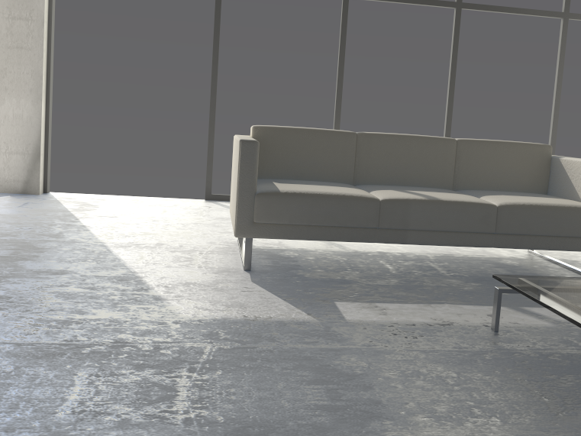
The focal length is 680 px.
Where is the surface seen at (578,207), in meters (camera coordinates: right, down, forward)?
(1.38, -0.05, 3.22)

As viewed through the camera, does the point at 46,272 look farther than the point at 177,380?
Yes

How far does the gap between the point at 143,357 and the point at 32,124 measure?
373 centimetres

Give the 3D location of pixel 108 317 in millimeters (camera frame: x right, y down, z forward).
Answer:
(-601, 328, 2276)

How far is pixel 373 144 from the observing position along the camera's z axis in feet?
12.0

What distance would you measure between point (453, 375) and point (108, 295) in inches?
51.0

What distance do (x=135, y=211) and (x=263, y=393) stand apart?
3145 mm

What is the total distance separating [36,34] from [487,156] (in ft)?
11.2

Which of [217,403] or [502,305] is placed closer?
[217,403]

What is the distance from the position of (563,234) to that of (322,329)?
1541 mm

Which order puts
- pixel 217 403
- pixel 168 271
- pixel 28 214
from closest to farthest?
pixel 217 403 → pixel 168 271 → pixel 28 214

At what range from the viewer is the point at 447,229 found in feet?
10.3

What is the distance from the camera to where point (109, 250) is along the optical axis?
3354mm

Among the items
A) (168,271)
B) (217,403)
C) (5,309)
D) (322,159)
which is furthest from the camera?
(322,159)

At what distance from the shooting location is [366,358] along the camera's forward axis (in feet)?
6.64

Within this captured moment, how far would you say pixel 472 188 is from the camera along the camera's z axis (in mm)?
3760

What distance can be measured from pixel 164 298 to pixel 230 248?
1.06 meters

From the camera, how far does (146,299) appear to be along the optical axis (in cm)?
251

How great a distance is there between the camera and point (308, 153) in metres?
3.62

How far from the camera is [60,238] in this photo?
3.57 m

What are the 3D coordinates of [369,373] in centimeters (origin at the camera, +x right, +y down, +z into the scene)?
(22, 43, 190)

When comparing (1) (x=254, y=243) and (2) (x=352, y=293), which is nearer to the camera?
(2) (x=352, y=293)

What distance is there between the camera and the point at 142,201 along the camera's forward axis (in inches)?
207
